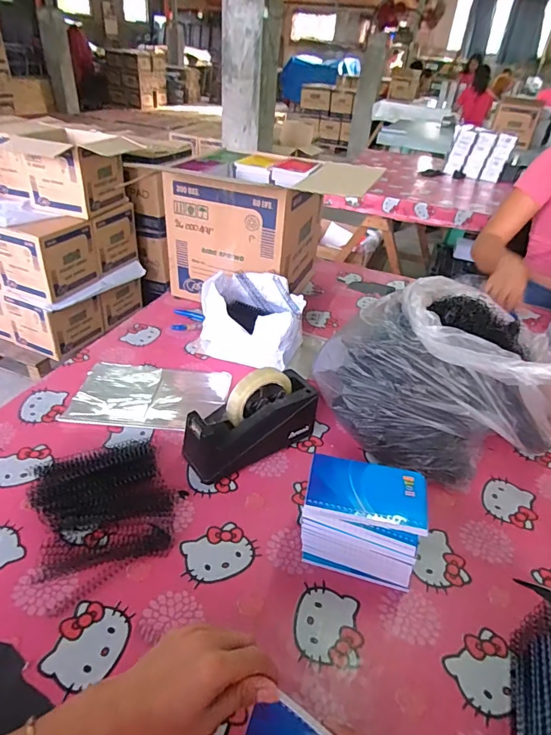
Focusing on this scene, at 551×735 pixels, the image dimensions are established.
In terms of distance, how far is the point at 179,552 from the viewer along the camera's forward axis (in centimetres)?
55.3

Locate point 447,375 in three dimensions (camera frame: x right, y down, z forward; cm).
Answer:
(25.1, 1.2, 64.5)

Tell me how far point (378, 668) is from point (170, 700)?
0.24 meters

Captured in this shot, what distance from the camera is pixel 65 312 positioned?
216.7 centimetres

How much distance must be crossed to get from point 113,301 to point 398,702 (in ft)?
7.86

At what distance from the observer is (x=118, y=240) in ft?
7.83

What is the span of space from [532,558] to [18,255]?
2.23 metres

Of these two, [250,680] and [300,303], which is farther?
[300,303]

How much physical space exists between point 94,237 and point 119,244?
0.21 meters

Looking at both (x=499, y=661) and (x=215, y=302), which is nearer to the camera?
(x=499, y=661)

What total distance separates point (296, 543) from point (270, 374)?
23.7cm

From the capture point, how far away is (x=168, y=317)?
102.5cm

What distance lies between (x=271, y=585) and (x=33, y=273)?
77.20 inches

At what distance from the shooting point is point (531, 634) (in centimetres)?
45.8

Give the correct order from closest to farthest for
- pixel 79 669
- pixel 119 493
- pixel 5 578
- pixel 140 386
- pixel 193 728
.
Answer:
1. pixel 193 728
2. pixel 79 669
3. pixel 5 578
4. pixel 119 493
5. pixel 140 386

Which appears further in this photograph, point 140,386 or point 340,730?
point 140,386

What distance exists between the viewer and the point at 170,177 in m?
0.95

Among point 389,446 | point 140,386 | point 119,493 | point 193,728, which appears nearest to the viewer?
point 193,728

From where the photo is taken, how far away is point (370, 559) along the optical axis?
1.724 feet

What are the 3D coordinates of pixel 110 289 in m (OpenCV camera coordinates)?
(-0.903, -0.427, 2.414)

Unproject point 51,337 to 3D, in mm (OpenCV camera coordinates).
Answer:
(-1103, -146, 2174)

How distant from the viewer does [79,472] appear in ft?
1.97

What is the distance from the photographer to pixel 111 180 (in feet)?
7.31
